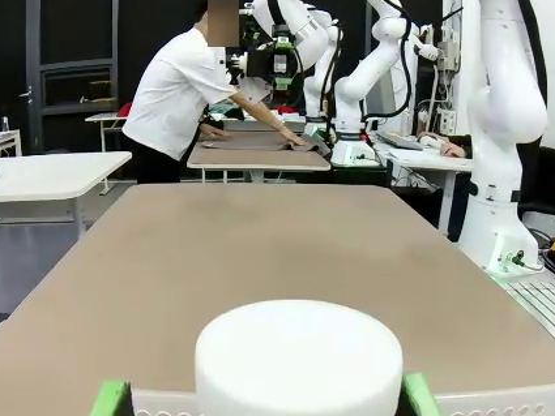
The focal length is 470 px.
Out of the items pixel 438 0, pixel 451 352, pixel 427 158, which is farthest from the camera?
pixel 438 0

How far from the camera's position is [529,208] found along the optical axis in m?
2.414

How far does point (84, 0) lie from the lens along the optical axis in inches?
161.09

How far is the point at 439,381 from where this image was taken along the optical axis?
0.369m

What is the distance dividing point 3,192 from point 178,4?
3.661 m

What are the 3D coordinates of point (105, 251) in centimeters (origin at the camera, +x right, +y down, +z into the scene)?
(-24.7, 5.9, 64.5)

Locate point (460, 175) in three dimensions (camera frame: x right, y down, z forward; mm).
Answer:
(936, -181, 2305)

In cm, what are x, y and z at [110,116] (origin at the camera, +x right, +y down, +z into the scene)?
(-150.0, -85.1, 405.5)

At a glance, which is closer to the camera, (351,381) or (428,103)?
(351,381)

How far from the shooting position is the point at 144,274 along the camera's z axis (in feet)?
1.858

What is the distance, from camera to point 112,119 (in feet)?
13.244

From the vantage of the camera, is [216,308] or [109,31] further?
[109,31]

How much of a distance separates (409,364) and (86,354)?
29.2cm

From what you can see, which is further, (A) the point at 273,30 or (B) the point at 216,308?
(A) the point at 273,30

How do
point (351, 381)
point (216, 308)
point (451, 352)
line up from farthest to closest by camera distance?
point (216, 308), point (451, 352), point (351, 381)

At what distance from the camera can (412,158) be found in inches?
81.66

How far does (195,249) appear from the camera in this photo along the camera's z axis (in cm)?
66.1

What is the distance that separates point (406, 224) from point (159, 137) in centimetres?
156.0

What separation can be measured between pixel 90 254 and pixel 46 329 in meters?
0.216

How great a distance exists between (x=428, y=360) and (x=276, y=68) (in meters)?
0.550

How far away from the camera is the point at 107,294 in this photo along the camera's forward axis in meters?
0.509

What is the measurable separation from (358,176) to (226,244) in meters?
1.545

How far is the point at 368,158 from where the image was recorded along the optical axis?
210.3cm
